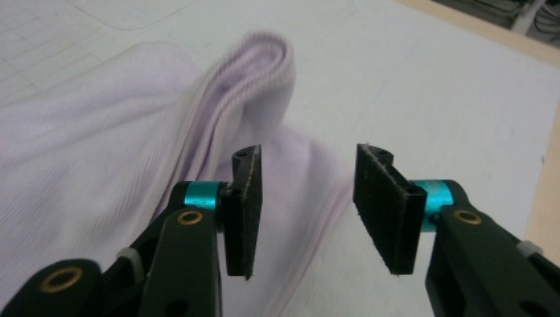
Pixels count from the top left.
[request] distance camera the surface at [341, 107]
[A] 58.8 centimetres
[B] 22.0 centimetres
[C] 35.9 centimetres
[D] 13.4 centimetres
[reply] B
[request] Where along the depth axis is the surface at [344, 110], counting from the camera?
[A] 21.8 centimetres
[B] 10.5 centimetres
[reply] A
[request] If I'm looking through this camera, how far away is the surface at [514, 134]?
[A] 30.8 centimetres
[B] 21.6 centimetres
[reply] B
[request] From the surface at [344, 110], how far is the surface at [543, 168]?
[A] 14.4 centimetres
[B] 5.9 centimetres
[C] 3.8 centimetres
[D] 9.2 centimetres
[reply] A
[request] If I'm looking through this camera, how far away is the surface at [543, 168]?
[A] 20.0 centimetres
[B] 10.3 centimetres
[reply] A
